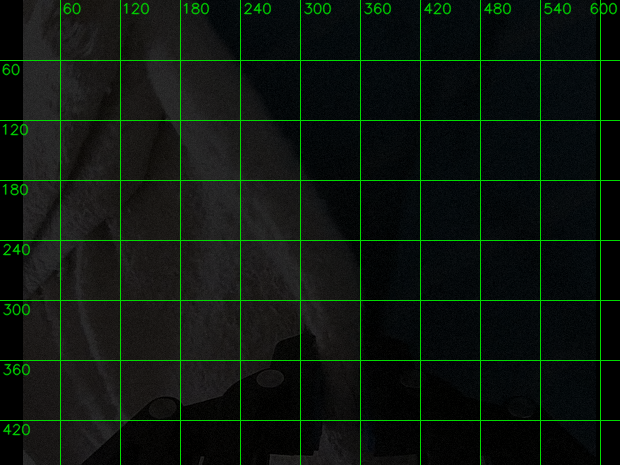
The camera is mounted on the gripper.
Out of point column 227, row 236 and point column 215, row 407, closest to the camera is point column 215, row 407.
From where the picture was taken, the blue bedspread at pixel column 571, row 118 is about 88 millimeters away.
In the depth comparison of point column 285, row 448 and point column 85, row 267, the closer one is point column 285, row 448.
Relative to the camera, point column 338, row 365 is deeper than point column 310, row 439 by 25 millimeters.
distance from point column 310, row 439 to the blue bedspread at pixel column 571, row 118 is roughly 123 millimeters
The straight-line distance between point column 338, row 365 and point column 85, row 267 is 133 millimeters.
